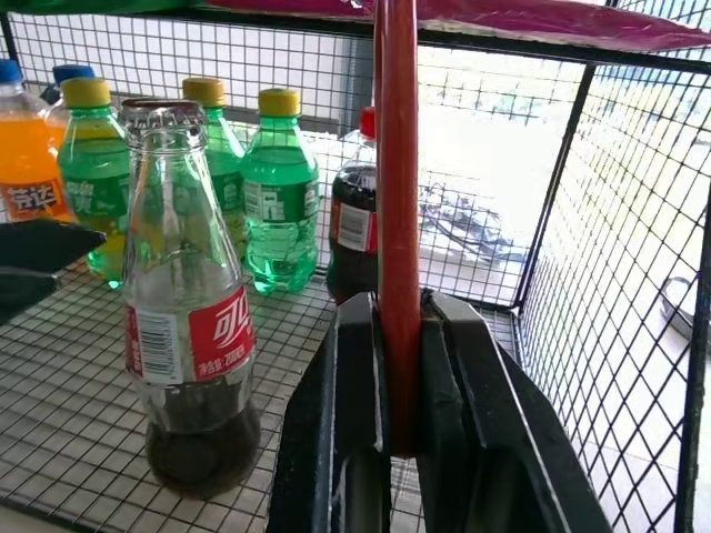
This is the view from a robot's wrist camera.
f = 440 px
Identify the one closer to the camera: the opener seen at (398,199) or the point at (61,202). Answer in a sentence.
Between the opener seen at (398,199) and the point at (61,202), the one more in the foreground is the opener seen at (398,199).
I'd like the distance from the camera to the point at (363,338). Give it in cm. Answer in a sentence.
From the lens, the point at (363,338) is about 7.2 centimeters away.
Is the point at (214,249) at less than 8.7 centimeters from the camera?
no
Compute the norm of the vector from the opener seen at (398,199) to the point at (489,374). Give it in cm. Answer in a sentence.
The vector from the opener seen at (398,199) to the point at (489,374) has a length of 3.0 centimeters.
